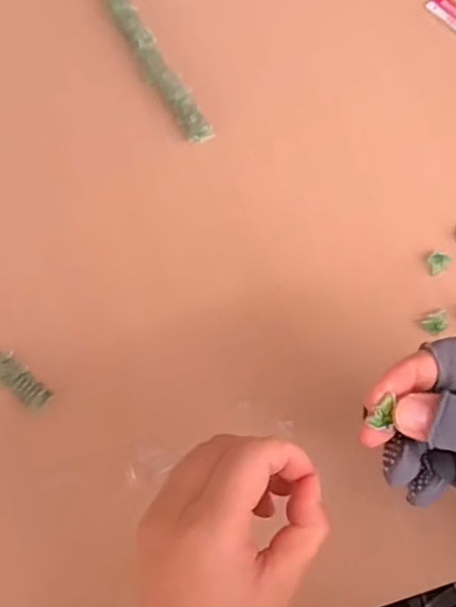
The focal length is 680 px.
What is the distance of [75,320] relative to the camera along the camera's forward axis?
1.467 ft

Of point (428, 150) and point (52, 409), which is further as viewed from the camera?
point (428, 150)

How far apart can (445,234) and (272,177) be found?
0.403 ft

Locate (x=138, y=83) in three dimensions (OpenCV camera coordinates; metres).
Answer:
(-0.063, -0.154, 0.523)

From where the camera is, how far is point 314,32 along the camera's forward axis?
21.46 inches

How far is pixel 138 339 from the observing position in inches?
17.29

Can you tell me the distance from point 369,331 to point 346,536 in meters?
0.207

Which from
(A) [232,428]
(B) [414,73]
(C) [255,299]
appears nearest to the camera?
(A) [232,428]

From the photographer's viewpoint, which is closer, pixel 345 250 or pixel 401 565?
pixel 345 250

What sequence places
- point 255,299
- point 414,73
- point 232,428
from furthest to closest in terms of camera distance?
point 414,73 > point 255,299 > point 232,428

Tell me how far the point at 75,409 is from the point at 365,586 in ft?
0.949

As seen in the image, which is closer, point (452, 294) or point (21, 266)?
point (452, 294)

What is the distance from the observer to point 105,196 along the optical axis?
1.615 ft

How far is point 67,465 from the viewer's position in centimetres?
39.6

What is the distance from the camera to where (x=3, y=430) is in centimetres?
40.8

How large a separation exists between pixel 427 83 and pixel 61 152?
261 mm

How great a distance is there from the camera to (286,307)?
0.443 m

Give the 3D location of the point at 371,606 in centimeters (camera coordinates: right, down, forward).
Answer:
(11.8, 24.7, 52.2)

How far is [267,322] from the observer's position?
44.1 centimetres

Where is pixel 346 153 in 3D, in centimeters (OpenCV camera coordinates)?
(8.1, -9.9, 48.2)

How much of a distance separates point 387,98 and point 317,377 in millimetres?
208

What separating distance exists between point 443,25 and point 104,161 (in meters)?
0.264

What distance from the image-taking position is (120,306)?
1.481 feet
